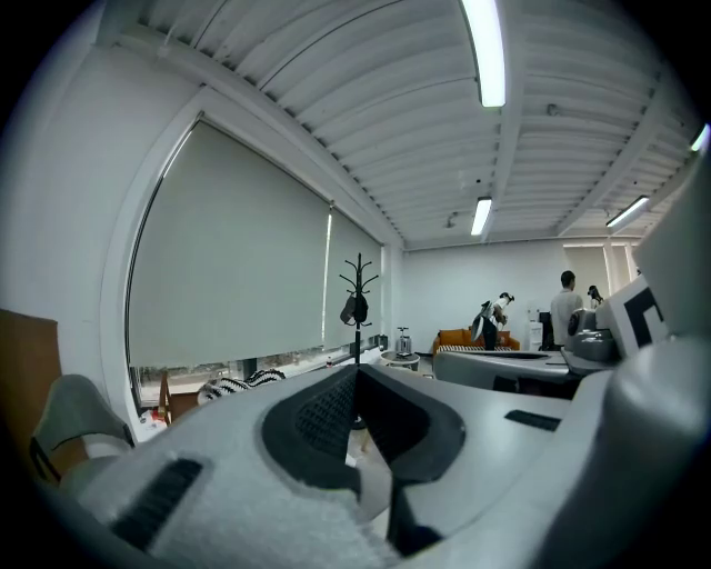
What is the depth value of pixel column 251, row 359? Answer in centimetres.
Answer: 118.2 cm.
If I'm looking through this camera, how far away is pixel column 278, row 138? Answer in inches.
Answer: Close to 45.7 in.
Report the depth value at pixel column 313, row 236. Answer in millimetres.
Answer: 1786 mm from the camera.
